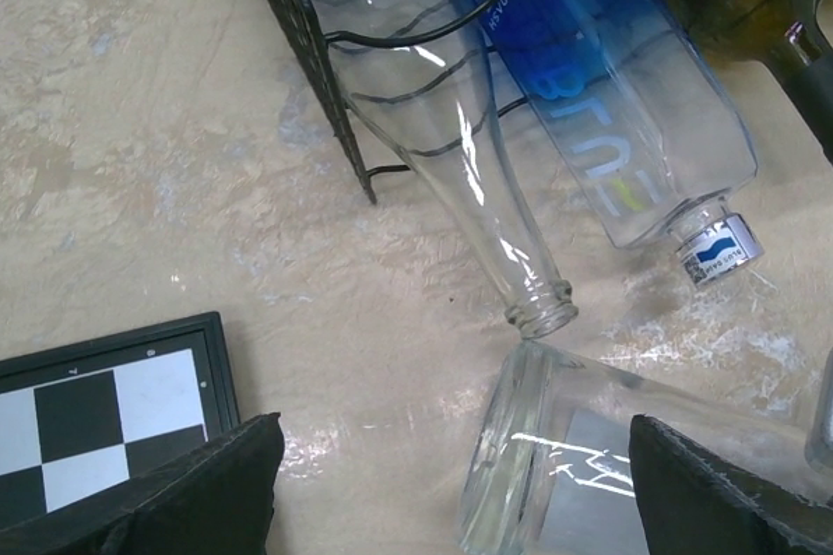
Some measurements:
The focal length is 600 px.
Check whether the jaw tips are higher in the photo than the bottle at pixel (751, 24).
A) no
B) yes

A

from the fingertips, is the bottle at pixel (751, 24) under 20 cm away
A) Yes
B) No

B

